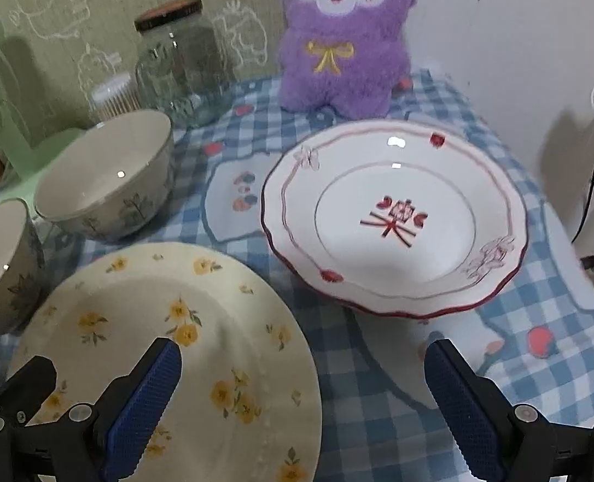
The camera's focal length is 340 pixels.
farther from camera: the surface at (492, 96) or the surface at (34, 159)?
The surface at (492, 96)

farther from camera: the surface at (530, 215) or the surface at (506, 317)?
The surface at (530, 215)

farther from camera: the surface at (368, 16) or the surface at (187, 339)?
The surface at (368, 16)

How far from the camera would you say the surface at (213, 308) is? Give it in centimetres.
17.9 centimeters

